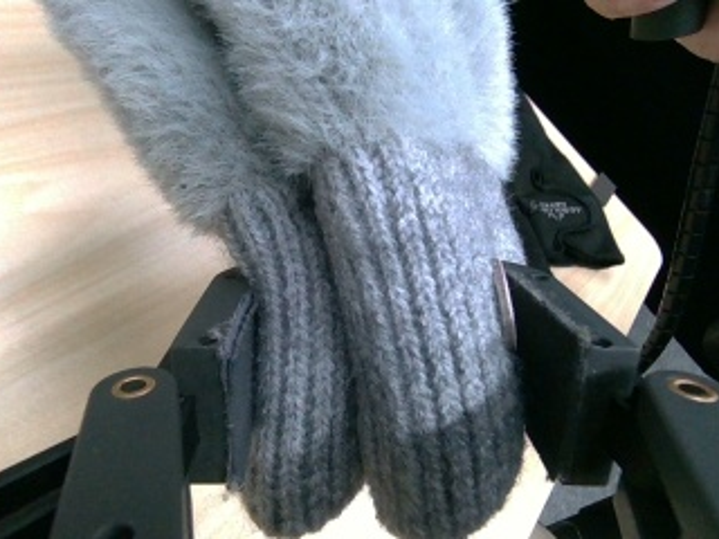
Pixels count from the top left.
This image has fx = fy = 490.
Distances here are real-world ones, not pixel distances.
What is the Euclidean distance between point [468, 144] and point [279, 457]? approximately 6 centimeters
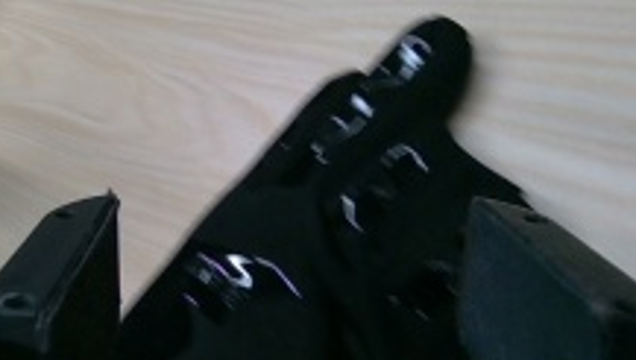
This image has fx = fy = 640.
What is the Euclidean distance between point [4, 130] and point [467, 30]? approximately 23 centimeters
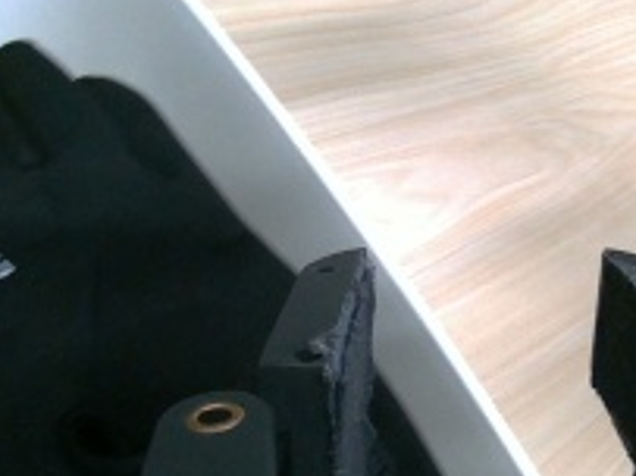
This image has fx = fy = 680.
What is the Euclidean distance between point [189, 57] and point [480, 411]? approximately 15 centimeters
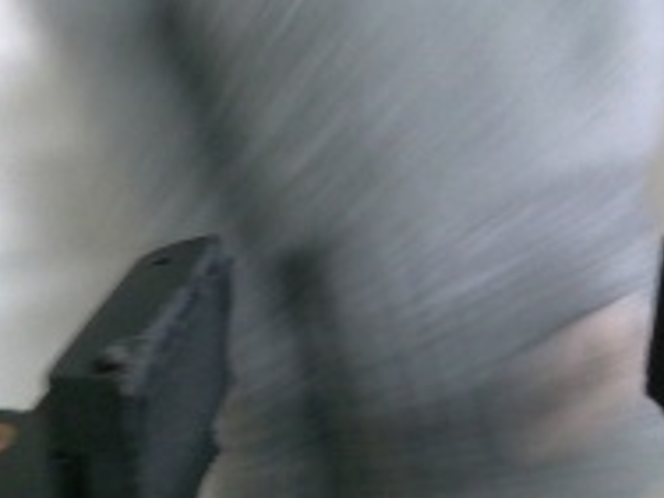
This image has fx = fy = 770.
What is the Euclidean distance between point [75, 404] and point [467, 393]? approximately 8 centimeters
